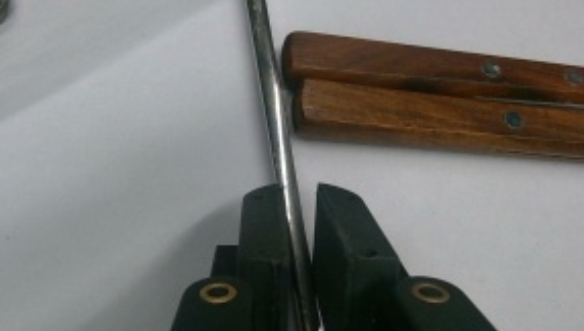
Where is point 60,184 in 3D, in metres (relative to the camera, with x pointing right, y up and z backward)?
(-0.061, -0.005, -0.111)

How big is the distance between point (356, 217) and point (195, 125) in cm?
6.1

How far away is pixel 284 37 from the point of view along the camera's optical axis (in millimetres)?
147

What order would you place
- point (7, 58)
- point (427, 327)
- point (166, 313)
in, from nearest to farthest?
point (427, 327) → point (166, 313) → point (7, 58)

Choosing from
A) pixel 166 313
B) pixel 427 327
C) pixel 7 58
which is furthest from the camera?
pixel 7 58

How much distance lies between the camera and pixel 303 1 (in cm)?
15.6

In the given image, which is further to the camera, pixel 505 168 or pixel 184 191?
pixel 505 168

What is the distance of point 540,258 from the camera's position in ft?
0.411

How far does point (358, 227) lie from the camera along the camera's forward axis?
0.082 m

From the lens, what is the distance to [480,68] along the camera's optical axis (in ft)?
0.456

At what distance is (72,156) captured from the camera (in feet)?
0.380

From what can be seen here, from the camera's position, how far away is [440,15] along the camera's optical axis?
0.535ft

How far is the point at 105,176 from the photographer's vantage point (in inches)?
4.52

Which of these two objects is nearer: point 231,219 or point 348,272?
point 348,272

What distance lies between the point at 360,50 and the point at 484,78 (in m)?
0.038

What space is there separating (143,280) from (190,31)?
80mm

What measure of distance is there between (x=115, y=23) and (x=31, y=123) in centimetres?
4.2

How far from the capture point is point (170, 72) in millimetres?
133

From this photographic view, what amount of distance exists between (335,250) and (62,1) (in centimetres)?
12.1

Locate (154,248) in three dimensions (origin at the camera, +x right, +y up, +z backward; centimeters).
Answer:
(-3.5, -2.1, -10.8)

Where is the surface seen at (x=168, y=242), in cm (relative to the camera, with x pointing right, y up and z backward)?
(-3.1, -1.9, -11.0)

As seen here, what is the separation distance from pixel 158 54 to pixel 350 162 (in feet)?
0.220

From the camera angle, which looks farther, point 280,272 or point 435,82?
point 435,82
